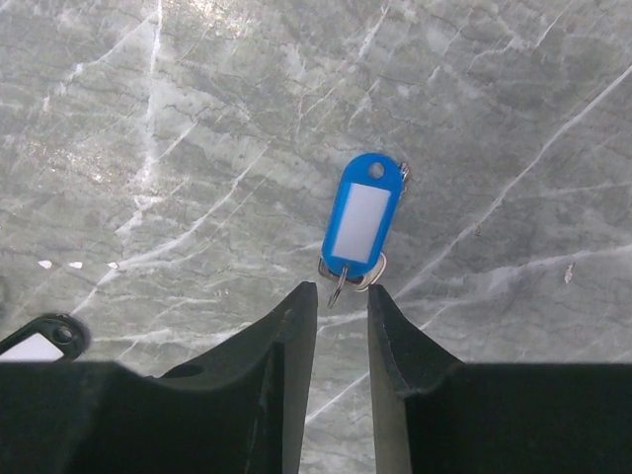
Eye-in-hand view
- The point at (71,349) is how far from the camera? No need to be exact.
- 180 millimeters
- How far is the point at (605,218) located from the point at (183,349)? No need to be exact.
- 182 millimeters
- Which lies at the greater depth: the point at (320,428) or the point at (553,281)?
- the point at (320,428)
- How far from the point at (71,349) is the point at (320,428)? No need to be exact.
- 112 millimeters
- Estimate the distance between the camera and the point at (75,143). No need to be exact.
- 151 millimeters
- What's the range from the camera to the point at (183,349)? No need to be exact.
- 186 millimeters
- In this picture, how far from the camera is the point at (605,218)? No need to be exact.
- 161 millimeters
